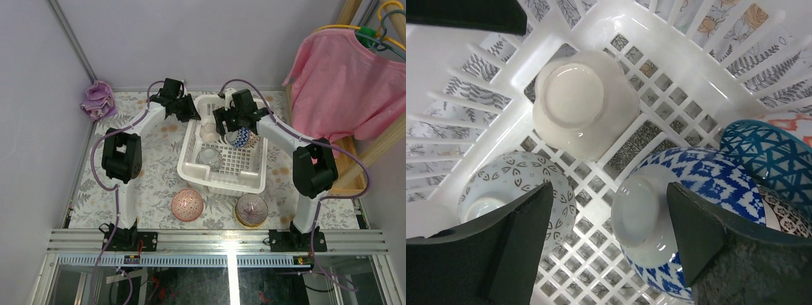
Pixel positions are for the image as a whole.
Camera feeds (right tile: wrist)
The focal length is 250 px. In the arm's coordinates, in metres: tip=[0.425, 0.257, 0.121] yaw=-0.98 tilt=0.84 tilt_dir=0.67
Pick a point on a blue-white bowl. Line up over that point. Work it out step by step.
Blue-white bowl: at (704, 178)
Where the gripper would land: (619, 170)
Gap right in the image ~ 0.056 m
Gap up in the image ~ 0.005 m (measured parallel to the ground, though from here the point appears below the landing spot)
Image right, in the arm's axes = (cos(yaw), sin(yaw)) = (cos(-0.98), sin(-0.98)) = (0.557, -0.830)
Image up, in the arm's axes = (-sin(yaw), cos(yaw)) = (0.830, 0.557)
Move = gap right * image right + gap up * image up = 0.056 * (0.557, -0.830) + 0.005 * (0.830, 0.557) = (0.035, -0.044) m
New position = tip + move = (0.425, 0.257) + (0.035, -0.044) = (0.460, 0.213) m
Distance to move = sqrt(0.035**2 + (-0.044)**2) = 0.056 m
Already lined up (within 0.02 m)? 0.056 >= 0.02, so no
